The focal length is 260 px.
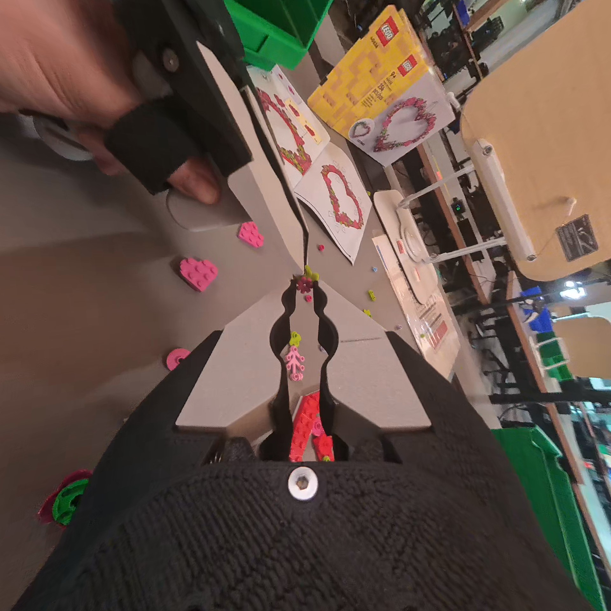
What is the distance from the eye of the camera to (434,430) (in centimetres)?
6.3

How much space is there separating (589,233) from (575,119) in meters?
0.171

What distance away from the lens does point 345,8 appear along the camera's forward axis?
349.1 cm

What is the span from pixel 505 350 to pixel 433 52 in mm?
3805

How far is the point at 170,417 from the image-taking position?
0.066m

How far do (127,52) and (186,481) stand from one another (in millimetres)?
157

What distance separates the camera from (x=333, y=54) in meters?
0.513

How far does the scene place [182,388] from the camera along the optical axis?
74mm

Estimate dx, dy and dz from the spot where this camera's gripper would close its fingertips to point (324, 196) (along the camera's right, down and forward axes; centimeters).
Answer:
(2.4, -12.7, 17.8)

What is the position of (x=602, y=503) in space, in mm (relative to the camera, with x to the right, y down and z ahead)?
(4182, 2793, 3609)

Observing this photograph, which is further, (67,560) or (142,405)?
(142,405)

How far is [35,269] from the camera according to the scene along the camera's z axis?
0.132m

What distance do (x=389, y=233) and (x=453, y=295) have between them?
75.92 inches

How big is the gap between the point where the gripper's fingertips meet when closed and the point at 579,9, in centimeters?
46.4

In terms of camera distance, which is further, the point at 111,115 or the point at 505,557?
the point at 111,115

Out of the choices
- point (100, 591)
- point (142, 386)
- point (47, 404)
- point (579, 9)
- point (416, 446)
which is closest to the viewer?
point (100, 591)

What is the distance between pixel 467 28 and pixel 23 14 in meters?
6.931

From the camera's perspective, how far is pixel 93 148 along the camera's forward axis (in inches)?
4.96

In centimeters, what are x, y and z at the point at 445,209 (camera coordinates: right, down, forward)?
(78.8, -53.9, 144.5)

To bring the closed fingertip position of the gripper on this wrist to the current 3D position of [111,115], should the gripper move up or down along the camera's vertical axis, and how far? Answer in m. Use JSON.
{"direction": "up", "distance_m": 0.061}

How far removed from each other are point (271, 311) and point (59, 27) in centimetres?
12.3

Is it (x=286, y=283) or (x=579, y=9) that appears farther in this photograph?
(x=579, y=9)

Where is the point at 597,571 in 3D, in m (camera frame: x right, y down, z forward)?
(2.786, 2.537, 2.449)

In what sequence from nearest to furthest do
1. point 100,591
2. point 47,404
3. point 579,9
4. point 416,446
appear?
point 100,591 → point 416,446 → point 47,404 → point 579,9

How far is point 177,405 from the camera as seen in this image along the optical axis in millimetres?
69

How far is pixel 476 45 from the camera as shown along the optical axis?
4.909 m

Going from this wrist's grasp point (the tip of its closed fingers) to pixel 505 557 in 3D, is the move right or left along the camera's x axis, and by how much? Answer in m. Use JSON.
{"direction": "right", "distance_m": 0.032}
